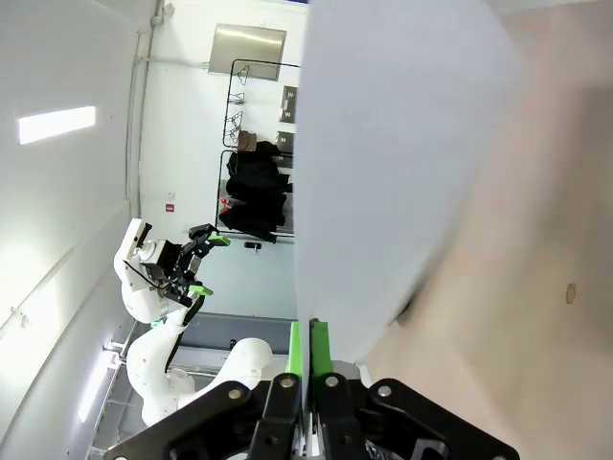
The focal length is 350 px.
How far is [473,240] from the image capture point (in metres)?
0.350

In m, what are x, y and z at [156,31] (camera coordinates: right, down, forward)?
(-1.839, -2.525, 3.343)

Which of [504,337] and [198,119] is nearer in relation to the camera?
[504,337]

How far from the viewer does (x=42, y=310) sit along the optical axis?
2032 mm

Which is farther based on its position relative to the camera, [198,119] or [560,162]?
[198,119]

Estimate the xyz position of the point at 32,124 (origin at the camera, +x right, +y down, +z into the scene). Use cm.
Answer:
(-192.8, -81.0, 174.5)

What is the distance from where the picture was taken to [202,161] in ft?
13.344

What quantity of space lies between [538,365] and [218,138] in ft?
13.688

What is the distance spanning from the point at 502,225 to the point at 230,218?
13.537 feet

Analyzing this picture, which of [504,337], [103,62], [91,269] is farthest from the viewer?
[91,269]

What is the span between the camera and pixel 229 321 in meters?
5.010

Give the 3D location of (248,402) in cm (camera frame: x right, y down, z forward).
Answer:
(-1.8, 4.8, 9.3)

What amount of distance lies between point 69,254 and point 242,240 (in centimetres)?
237.4

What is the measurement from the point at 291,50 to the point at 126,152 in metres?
2.304

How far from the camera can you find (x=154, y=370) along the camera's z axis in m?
0.816

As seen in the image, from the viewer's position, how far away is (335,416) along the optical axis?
0.285 feet

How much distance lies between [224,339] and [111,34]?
427.3cm

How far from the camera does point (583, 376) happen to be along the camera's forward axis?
0.181 meters

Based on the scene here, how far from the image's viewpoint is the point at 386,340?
0.551 metres

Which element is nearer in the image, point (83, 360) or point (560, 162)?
point (560, 162)

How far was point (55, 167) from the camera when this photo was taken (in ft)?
7.183

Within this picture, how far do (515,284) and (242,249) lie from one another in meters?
4.470

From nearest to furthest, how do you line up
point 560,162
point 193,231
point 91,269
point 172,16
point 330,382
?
point 330,382
point 560,162
point 193,231
point 91,269
point 172,16
